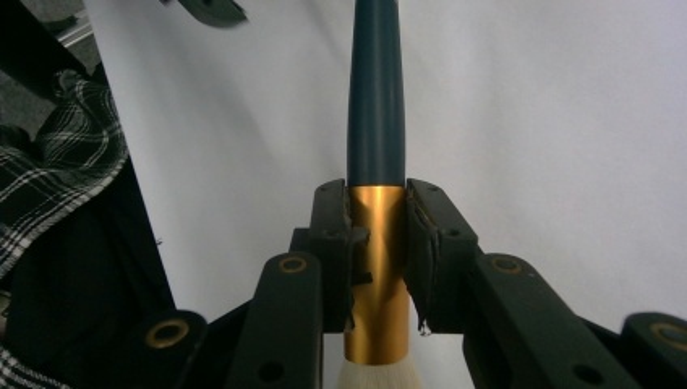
Quick sanity check: the gold ferrule at [376, 260] more than 4 centimetres out from the camera? Answer: Yes
Which is at a greater distance from the camera, the handle at [376, 98] or pixel [572, 20]? Answer: pixel [572, 20]
Less than 10 centimetres between the lens and pixel [162, 76]? Answer: No
I'd like to know the distance between pixel [503, 164] and the gold ferrule at [376, 260]. Report lengths in centimeters. Round it. Digits only. Answer: 11
Pixel [76, 28] is how far from the camera? Report lengths in centimeters. Round it. Digits only. Answer: 104
What depth does the camera see pixel [388, 349] at? Report lengths in centimeters. Round it. Digits only. Answer: 9
Compute the depth of pixel [503, 164] in camera coordinates. Report lengths in centimeters. Round it. Digits only. Answer: 17
